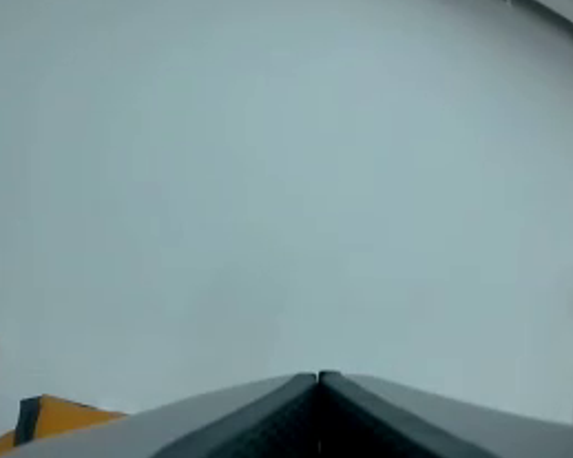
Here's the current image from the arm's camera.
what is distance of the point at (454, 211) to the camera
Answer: 102.0 centimeters.
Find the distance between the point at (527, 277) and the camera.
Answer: 103.3 centimeters.
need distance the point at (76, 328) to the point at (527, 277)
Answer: 143.4 centimeters.
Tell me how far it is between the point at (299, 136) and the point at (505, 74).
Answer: 100.5 centimeters.
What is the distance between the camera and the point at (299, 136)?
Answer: 96.8 centimeters.
